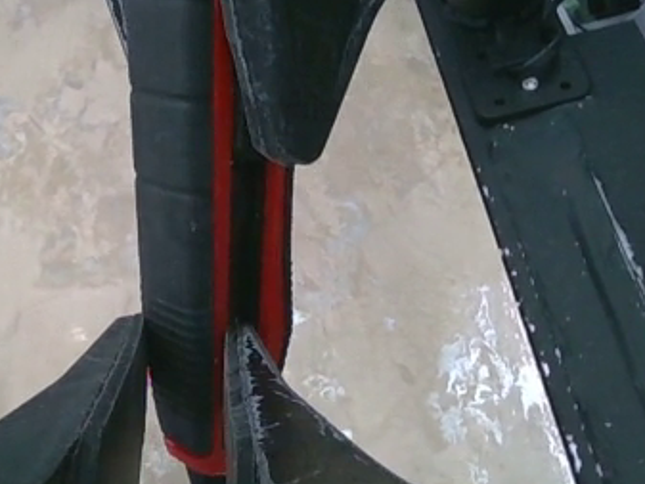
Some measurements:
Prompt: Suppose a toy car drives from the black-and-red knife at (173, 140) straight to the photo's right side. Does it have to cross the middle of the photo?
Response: Yes.

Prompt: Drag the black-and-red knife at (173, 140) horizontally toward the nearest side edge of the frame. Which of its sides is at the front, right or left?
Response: Left.

